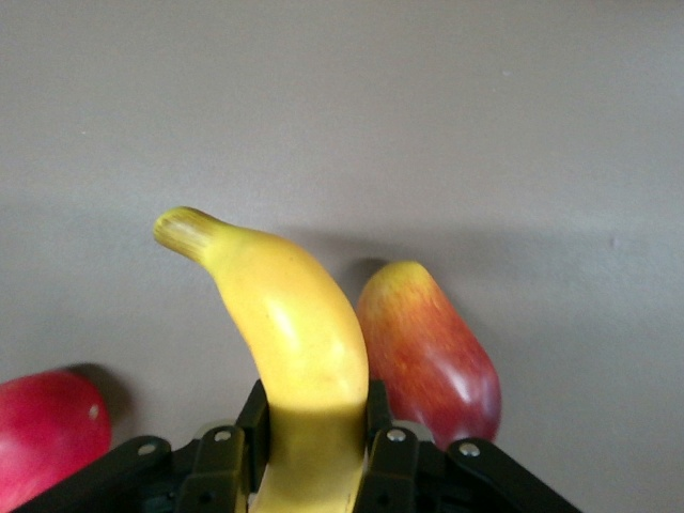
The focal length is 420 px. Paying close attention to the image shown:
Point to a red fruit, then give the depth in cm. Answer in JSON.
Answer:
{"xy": [43, 433], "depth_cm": 21.9}

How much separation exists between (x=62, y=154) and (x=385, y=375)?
250 millimetres

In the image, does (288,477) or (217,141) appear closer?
(288,477)

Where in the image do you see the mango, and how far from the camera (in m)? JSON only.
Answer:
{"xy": [433, 354], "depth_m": 0.216}

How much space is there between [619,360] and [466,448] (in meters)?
0.217

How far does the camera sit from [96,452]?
24.1 cm

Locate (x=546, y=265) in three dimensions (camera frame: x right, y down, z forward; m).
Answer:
(0.130, 0.003, 0.267)

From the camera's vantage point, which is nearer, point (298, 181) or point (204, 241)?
point (204, 241)

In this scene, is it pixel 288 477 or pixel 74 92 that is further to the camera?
pixel 74 92

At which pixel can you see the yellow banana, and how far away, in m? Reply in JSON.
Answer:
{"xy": [294, 322], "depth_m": 0.133}

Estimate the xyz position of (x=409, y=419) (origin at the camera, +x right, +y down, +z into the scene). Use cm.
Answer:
(3.4, 8.4, 22.0)

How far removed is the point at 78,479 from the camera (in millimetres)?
97

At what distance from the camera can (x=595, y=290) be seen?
267mm

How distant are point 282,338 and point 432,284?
121 mm

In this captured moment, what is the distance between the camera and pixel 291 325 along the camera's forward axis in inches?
5.24

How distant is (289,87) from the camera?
265 mm

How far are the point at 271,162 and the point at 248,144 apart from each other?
19 millimetres

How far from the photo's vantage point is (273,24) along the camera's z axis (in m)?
0.263

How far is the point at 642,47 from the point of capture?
26.0cm

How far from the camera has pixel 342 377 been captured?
13.4cm
